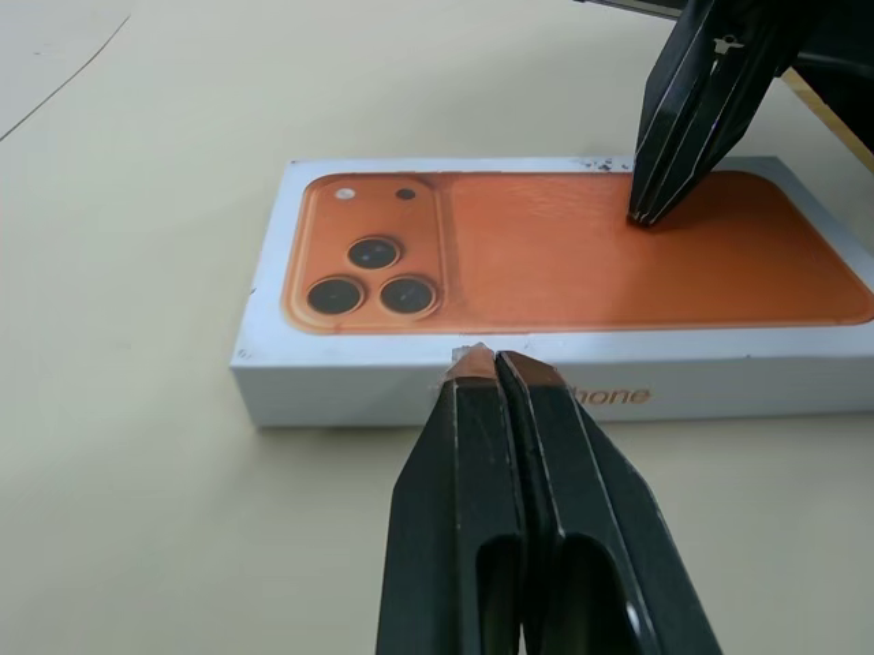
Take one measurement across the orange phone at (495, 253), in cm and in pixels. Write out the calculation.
Physical size ~ 14.8 cm
Edge pixels: (291, 254), (833, 252)
Size in the image = sqrt((833 - 291)**2 + (254 - 252)**2) = 542 px
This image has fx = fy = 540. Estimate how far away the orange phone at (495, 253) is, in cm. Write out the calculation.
Distance = focal length * physical size / size in the image = 540 * 14.8 / 542 = 14.7 cm
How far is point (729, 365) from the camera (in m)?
0.12
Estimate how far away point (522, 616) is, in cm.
6.2
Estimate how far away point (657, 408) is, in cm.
13.2
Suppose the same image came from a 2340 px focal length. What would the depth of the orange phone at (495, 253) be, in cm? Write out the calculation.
Distance = focal length * physical size / size in the image = 2340 * 14.8 / 542 = 63.9 cm
